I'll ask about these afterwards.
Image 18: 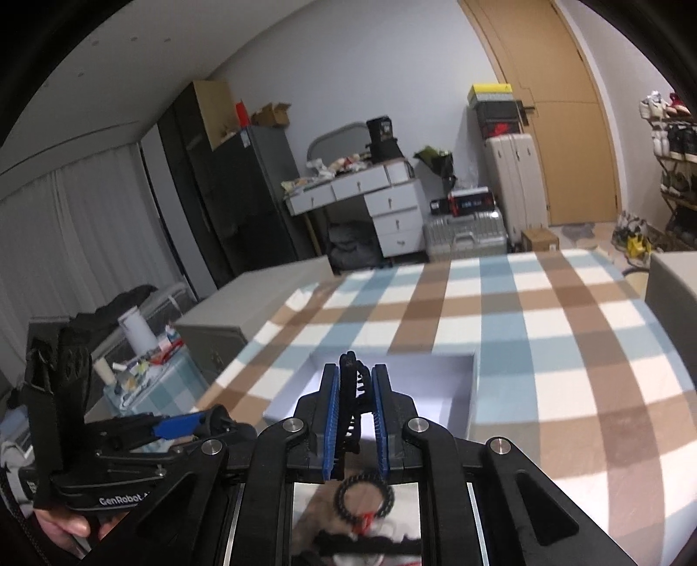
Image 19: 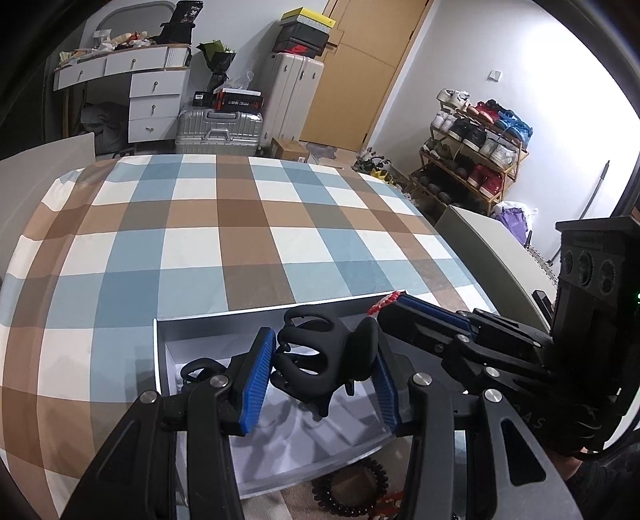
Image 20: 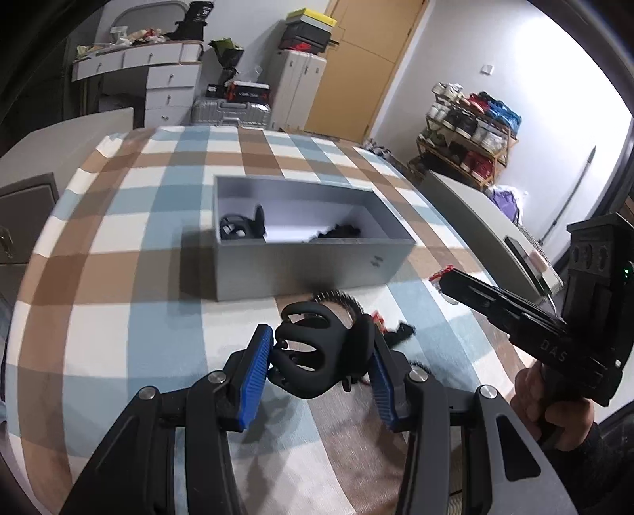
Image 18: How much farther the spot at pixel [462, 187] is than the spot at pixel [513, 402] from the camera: 1.300 m.
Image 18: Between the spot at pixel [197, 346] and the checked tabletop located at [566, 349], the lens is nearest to the checked tabletop located at [566, 349].
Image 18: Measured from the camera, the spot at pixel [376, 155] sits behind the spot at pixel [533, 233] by 0.345 m.
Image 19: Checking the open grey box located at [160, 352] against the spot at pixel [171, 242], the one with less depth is the open grey box located at [160, 352].
